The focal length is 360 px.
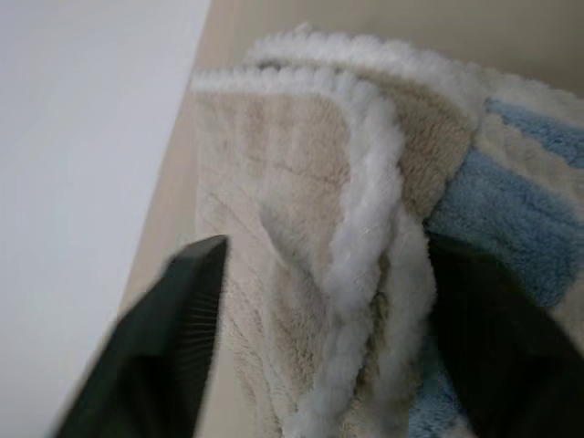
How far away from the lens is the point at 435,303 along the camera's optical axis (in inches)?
3.02

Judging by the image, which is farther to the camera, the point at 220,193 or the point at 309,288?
the point at 220,193

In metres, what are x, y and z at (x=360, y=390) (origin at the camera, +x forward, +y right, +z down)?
(0.077, 0.015, 0.038)

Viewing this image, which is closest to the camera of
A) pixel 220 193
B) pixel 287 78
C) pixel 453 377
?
pixel 453 377

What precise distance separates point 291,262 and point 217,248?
0.078 ft

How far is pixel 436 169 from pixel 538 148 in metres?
0.021

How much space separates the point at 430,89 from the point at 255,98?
5.4 cm

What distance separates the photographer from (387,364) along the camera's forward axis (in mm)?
75

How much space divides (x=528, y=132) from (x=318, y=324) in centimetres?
6.3

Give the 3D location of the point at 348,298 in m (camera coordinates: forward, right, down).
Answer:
(0.072, 0.011, 0.017)

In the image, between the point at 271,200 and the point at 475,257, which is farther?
the point at 271,200

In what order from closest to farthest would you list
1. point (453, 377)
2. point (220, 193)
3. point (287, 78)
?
1. point (453, 377)
2. point (287, 78)
3. point (220, 193)

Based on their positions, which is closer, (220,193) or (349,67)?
(349,67)

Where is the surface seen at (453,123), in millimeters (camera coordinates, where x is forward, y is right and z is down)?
(82, 37, -21)

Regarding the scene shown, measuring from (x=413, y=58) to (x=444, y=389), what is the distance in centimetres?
7.2

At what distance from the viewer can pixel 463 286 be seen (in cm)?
7.0

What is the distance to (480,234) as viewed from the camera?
82mm

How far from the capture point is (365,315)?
72 millimetres

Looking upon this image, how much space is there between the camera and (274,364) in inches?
4.19

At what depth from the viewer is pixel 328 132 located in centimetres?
8.7

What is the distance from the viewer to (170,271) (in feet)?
0.249

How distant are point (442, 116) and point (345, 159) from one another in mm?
24

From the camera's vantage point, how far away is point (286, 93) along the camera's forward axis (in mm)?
99
